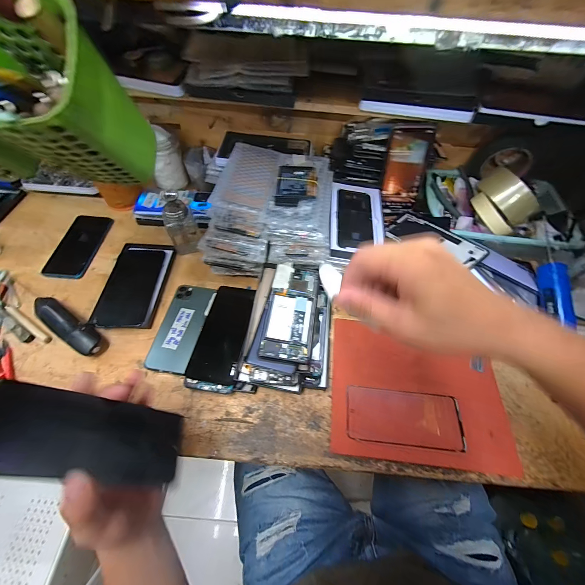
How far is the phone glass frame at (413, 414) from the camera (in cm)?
40.0
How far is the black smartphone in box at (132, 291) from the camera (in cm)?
50.1
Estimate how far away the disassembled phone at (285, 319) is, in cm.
41.8
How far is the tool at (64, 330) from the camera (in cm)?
43.8
